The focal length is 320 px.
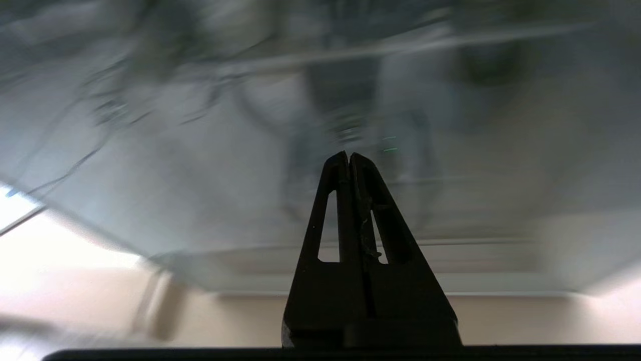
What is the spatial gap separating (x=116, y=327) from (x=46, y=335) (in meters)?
0.091

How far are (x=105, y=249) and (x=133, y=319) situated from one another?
0.445ft

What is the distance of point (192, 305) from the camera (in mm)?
372

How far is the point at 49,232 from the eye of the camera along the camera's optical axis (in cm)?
47.2

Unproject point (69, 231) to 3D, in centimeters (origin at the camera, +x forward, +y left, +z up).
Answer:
(46.7, 36.2, -7.2)

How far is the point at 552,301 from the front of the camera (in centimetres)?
30.6

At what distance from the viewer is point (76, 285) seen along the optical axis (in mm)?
414

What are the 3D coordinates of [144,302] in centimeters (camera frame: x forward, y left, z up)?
(35.9, 19.5, -13.3)

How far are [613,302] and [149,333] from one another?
462 millimetres

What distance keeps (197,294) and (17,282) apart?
0.882 feet

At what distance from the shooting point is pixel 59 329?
38.5 centimetres

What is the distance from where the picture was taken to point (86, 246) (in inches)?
17.58

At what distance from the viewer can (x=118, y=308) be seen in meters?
0.386

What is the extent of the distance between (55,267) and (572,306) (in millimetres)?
604

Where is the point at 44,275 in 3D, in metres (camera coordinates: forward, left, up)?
(0.432, 0.367, -0.125)

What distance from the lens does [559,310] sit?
302 mm

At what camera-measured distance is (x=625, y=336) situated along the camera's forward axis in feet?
0.926
